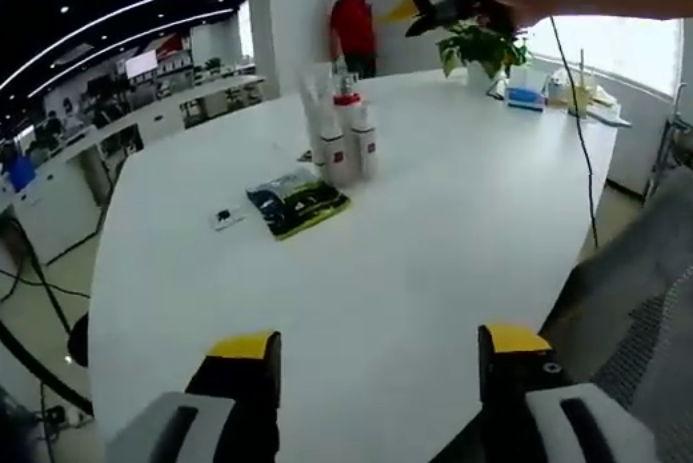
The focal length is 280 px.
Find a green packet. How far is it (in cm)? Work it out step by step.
Location: (292, 202)
Edge pixels: (262, 216), (328, 185)
Apparent size = sqrt((328 - 262)^2 + (216 - 185)^2) = 73 px
Actual size ≈ 10.5 cm
Depth = focal length * actual size / apparent size = 280 * 10.5 / 73 = 40.3 cm
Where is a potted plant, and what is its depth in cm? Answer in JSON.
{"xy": [473, 44], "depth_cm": 94.5}
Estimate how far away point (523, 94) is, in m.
0.796
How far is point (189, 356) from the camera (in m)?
0.184
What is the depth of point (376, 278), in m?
0.271
